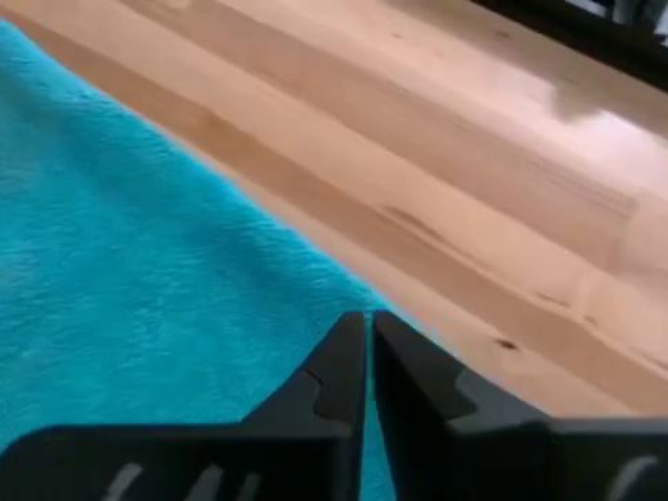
Given pixel [465, 100] and pixel [491, 287], the farther one from the lens is pixel [465, 100].
Measured point to point, pixel [544, 233] and pixel [118, 41] are 0.213 m apart.
The estimated depth of pixel [135, 362] from the camera is 0.164 m.
The Euclidean distance from pixel [491, 287] to pixel [482, 340] measures 0.022 m.
